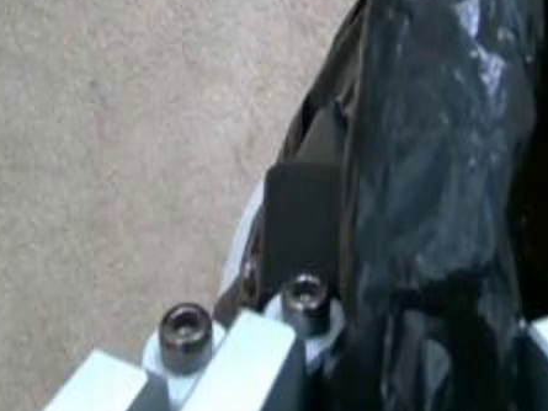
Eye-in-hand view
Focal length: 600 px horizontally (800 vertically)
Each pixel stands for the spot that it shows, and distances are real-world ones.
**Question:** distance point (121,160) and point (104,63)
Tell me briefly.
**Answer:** Estimated: 2.8 in.

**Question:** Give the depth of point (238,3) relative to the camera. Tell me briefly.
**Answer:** 22.9 in from the camera.

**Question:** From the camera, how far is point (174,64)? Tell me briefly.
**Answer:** About 21.4 in from the camera.

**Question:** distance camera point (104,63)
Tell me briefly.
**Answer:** 20.7 in from the camera.

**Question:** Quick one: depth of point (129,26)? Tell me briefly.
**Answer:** That's 21.3 in.

